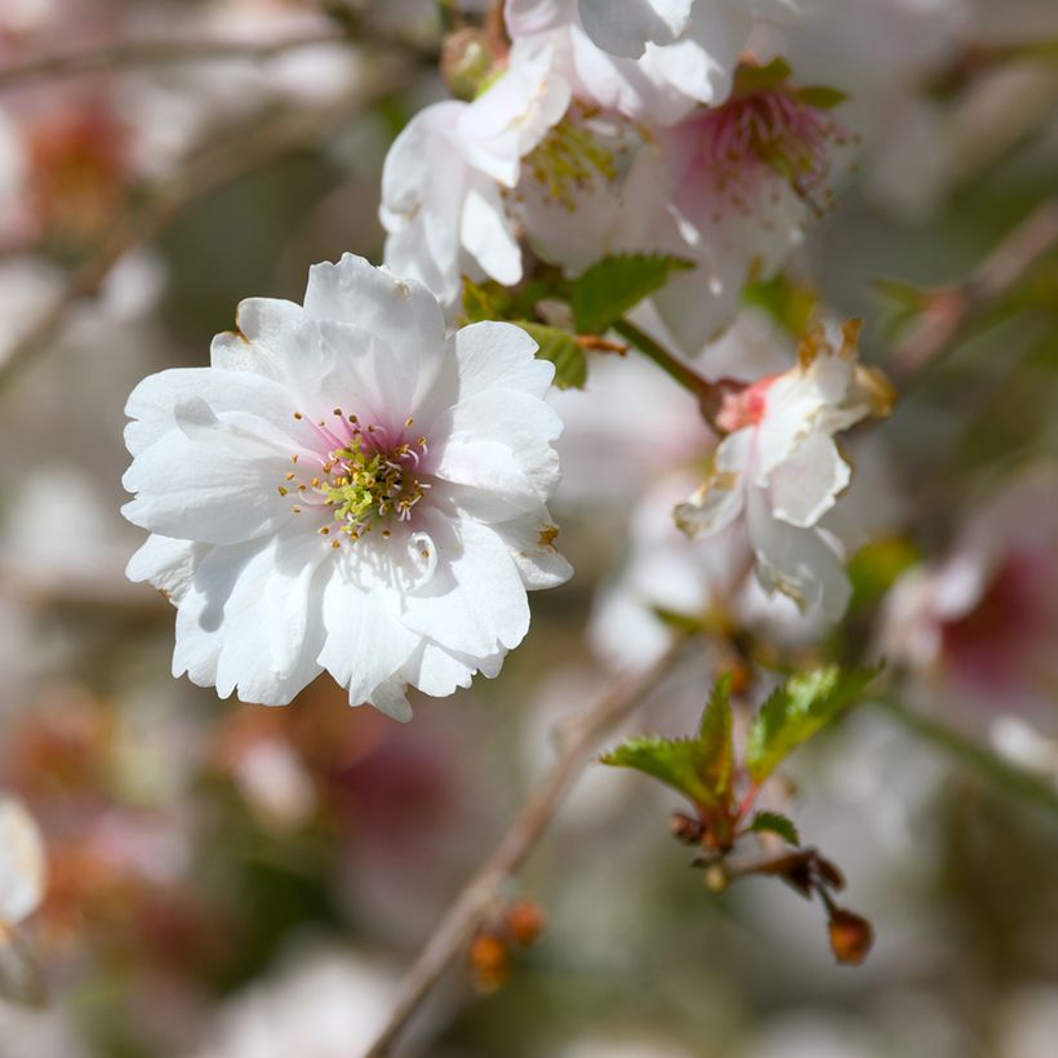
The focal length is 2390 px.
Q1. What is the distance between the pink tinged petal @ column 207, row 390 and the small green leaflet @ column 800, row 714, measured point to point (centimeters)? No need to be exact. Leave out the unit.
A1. 5

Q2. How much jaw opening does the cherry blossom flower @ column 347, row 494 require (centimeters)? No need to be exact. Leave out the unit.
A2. 3

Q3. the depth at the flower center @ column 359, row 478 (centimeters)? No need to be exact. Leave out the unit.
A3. 19

